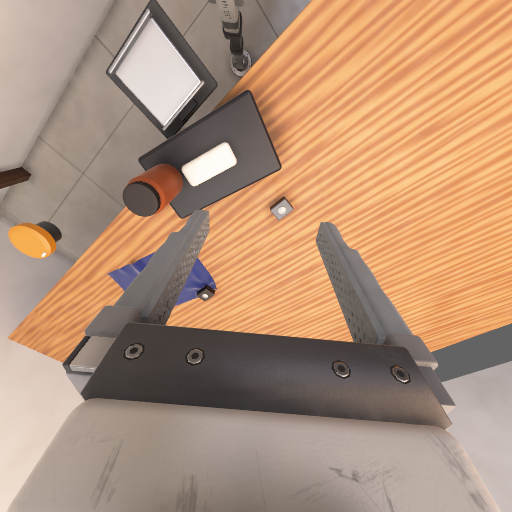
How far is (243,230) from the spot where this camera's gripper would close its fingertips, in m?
0.48

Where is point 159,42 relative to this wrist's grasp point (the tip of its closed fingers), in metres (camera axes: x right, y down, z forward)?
(-0.179, -0.361, 0.234)

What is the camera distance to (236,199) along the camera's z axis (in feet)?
1.95

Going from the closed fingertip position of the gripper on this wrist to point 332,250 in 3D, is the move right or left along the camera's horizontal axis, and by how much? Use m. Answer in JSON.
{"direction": "right", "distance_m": 0.040}

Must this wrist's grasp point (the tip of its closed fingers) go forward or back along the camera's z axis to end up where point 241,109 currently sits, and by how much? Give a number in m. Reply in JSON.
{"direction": "forward", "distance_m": 0.233}

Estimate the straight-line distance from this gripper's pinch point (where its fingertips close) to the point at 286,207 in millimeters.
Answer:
431

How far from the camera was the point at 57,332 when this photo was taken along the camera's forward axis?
912 mm

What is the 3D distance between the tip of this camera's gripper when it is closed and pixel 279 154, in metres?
0.43

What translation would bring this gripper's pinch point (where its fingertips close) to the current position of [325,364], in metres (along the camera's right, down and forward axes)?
(0.012, 0.050, -0.110)

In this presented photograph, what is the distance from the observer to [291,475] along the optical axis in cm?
3.8

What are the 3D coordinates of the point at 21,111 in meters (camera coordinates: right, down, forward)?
(-1.025, -0.632, 0.974)

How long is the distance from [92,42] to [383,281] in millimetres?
1546

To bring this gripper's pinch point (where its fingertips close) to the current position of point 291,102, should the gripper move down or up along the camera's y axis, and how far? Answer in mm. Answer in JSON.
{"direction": "up", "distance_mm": 305}

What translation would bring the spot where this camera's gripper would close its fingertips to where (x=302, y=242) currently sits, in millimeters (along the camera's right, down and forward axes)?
(132, -18, 496)

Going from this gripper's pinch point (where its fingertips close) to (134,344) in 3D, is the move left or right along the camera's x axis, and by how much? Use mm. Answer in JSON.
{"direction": "left", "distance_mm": 37}

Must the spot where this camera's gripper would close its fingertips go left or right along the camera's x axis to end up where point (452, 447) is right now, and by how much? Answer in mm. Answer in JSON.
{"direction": "right", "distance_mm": 33}

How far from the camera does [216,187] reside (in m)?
0.48

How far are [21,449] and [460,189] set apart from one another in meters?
1.94

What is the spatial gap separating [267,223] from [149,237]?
352 mm

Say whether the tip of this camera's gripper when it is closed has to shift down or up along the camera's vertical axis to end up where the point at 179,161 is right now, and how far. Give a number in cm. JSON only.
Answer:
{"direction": "up", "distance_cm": 16.8}
